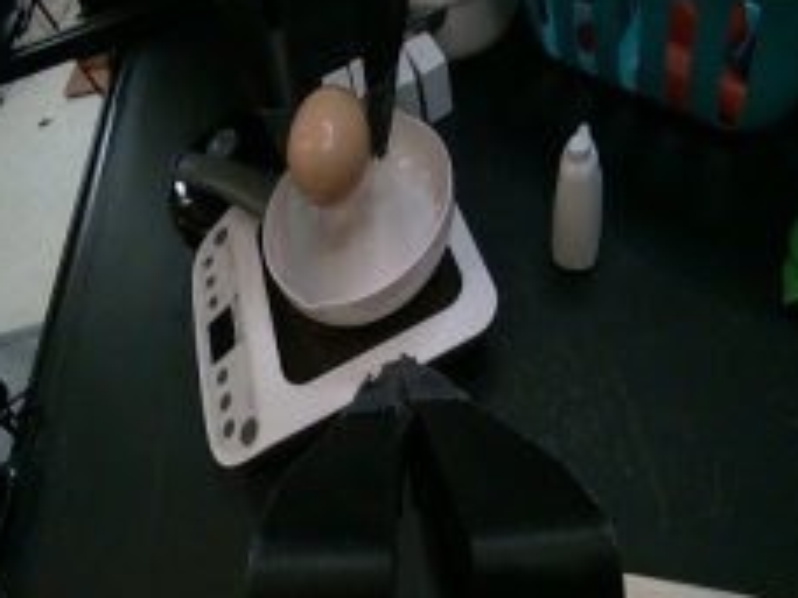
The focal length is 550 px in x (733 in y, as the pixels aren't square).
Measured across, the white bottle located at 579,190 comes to 0.9 inches.
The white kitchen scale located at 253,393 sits 12.1 inches from the camera.
